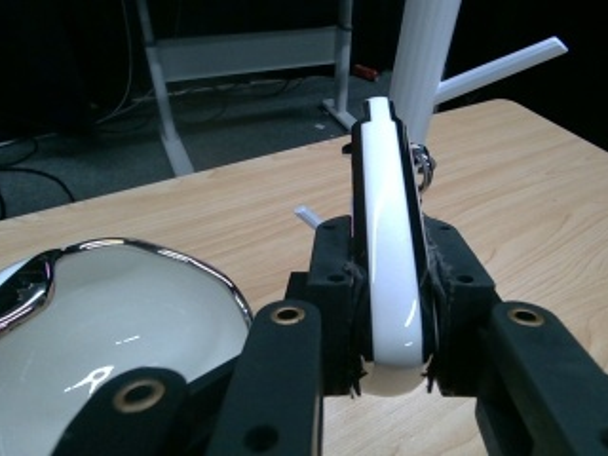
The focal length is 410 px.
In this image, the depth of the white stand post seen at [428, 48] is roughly 15.3 cm.
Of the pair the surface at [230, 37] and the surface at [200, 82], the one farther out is the surface at [200, 82].
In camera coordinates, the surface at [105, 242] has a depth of 21.2 cm.
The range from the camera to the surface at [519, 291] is 33.0 cm.
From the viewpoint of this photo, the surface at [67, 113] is 168.1 cm away.
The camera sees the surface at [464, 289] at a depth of 7.3 cm.
